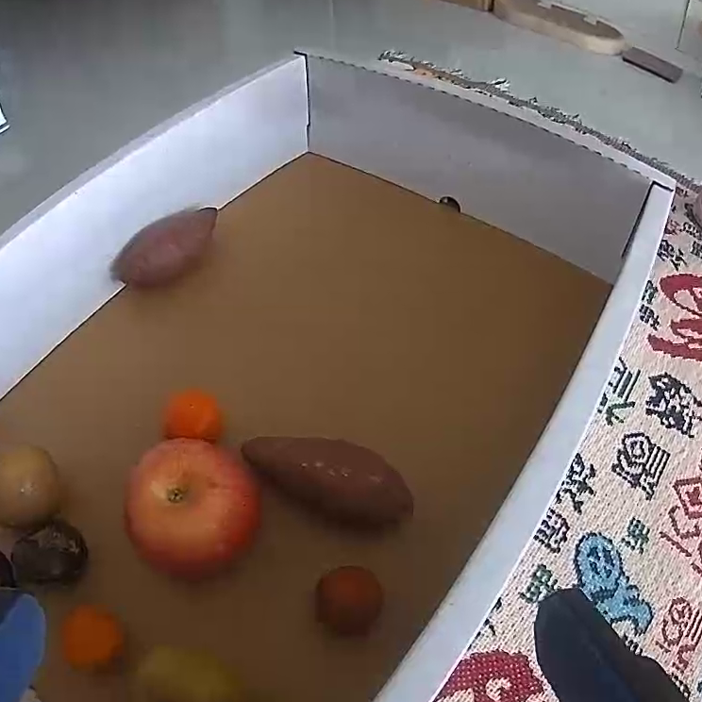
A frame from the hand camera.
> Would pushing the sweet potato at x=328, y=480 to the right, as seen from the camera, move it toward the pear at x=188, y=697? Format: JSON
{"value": "no"}
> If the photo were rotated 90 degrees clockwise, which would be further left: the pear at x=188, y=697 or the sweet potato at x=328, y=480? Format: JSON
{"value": "the pear"}
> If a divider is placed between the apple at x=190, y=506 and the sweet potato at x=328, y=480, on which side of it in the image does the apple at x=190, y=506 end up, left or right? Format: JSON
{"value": "left"}
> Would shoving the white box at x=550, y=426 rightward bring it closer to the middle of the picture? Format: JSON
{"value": "no"}
